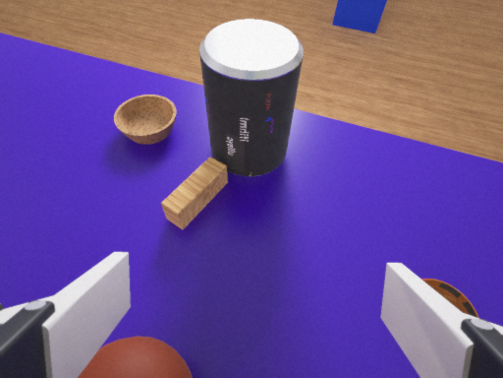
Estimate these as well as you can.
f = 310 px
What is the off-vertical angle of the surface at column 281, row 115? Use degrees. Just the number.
0
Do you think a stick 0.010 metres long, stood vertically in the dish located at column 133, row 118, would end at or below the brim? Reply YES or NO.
YES
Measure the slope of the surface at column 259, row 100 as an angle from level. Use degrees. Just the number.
90
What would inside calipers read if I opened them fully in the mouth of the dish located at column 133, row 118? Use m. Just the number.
0.054
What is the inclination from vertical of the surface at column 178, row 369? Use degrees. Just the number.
24
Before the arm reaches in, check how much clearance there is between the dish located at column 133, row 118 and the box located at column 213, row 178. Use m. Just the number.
0.060
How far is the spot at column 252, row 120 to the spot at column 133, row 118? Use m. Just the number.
0.158
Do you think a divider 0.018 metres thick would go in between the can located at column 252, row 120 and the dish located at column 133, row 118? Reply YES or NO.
YES
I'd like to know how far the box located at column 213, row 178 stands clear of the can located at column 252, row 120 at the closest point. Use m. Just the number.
0.008
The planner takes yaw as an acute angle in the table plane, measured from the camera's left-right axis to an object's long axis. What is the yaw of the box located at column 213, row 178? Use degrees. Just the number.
55
